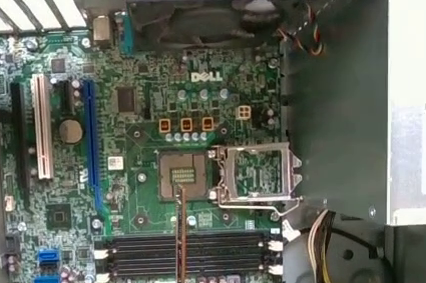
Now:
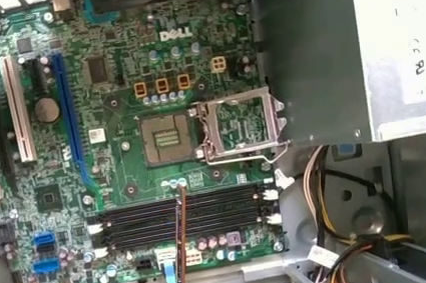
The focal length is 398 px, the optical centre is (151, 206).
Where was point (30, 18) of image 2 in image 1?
[68, 40]
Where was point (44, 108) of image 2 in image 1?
[68, 129]
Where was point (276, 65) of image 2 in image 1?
[298, 121]
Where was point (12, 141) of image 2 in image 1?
[32, 156]
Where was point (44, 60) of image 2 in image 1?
[76, 84]
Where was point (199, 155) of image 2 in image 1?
[212, 196]
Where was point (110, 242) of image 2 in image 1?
[113, 269]
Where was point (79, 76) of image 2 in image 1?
[107, 103]
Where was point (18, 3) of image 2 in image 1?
[59, 25]
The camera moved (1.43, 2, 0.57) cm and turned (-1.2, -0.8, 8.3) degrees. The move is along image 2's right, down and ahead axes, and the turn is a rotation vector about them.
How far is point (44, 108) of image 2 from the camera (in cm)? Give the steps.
Match in image 1: (68, 129)
Lens distortion: small
With the camera's turn undone = (68, 129) rotated by (1.2, 0.8, -8.3) degrees = (63, 133)
Parallax in y = 133 - 108 = 25 px
Pixels from centre = 133 - 206 = -73 px
Depth = (focal length * move down - pixels from centre * move ahead) / parallax = (398 * 2 - (-73) * 0.57) / 25 = (796 - (-41.61)) / 25 = 837.61 / 25 = 33.5 cm
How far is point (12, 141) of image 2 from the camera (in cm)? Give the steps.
Match in image 1: (32, 156)
Lens distortion: small
With the camera's turn undone = (32, 156) rotated by (1.2, 0.8, -8.3) degrees = (31, 165)
Parallax in y = 165 - 141 = 24 px
Pixels from centre = 165 - 206 = -41 px
Depth = (focal length * move down - pixels from centre * move ahead) / parallax = (398 * 2 - (-41) * 0.57) / 24 = (796 - (-23.37)) / 24 = 819.37 / 24 = 34.1 cm
